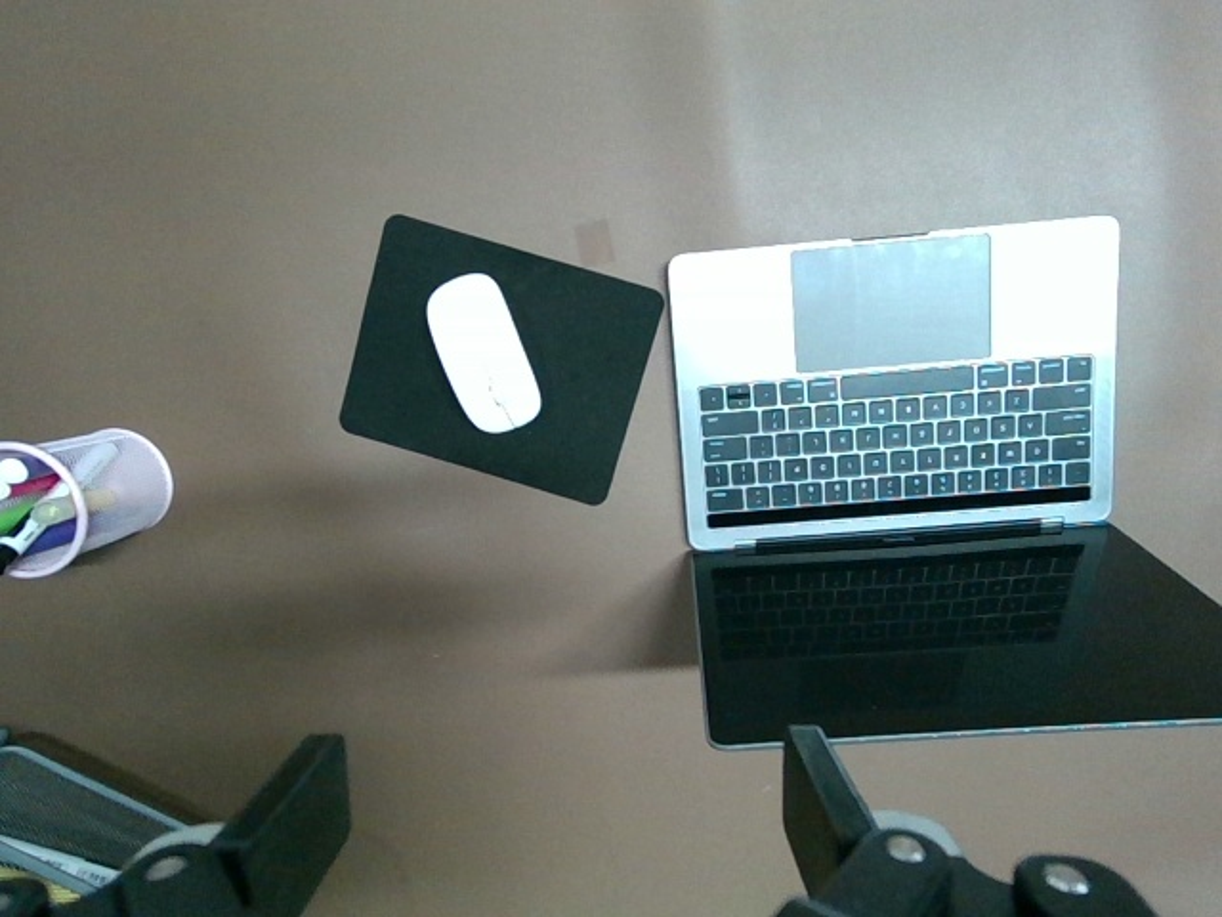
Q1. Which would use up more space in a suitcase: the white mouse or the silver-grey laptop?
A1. the silver-grey laptop

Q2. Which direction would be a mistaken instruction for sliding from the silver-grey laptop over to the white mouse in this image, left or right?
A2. right

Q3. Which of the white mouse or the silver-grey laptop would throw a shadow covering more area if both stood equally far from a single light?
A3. the silver-grey laptop

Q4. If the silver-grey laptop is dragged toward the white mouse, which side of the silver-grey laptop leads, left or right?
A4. left

